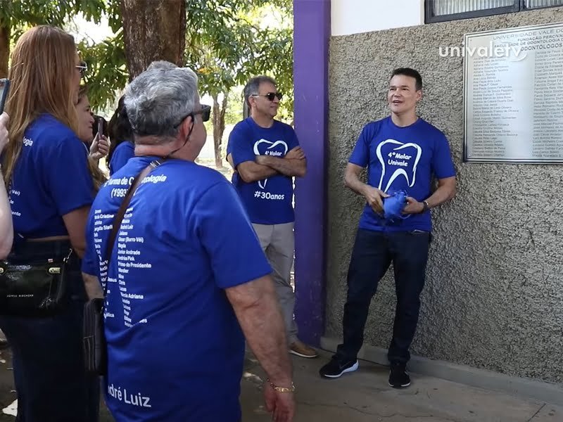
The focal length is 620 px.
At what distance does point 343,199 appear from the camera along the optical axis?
465cm

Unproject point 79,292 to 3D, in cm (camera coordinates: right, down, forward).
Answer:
(-78, 32, 241)

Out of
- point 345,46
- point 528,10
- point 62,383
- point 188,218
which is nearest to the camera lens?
point 188,218

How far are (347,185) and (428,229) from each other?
24.2 inches

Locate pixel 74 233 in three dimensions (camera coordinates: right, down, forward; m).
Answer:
(-0.78, 0.08, 2.34)

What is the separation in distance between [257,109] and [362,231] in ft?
4.07

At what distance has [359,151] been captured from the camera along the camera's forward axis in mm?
4176

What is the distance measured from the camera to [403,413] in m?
3.75

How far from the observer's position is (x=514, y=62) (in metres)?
3.75

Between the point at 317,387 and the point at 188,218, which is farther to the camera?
the point at 317,387

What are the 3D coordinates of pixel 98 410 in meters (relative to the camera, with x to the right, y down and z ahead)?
(-0.76, 0.83, 2.58)

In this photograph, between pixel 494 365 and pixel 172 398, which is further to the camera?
pixel 494 365

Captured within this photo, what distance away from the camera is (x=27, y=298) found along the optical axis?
2291 millimetres

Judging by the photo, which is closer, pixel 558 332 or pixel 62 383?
pixel 62 383

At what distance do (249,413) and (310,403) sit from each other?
15.7 inches

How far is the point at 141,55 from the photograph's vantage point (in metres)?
5.50

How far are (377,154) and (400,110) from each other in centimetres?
31

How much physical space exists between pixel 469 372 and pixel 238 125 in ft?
7.70

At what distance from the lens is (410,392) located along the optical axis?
13.3ft

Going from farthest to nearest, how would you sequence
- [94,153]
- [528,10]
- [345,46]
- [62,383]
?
1. [345,46]
2. [528,10]
3. [94,153]
4. [62,383]

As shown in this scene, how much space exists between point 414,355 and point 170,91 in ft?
10.4

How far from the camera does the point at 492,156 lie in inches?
153

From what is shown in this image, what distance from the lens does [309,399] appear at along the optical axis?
13.1 ft
